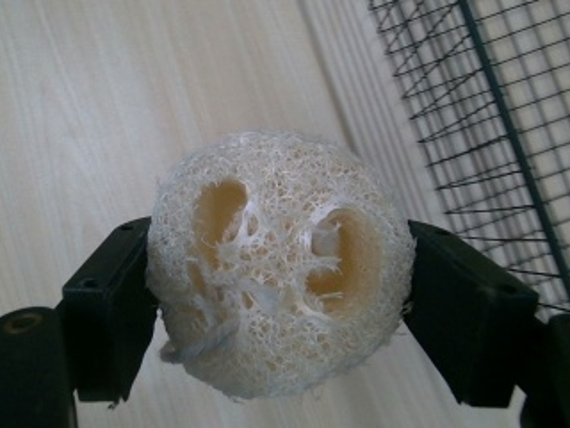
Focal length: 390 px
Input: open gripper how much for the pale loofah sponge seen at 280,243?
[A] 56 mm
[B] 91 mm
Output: A
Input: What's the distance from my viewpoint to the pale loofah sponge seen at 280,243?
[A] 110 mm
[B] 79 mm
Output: B
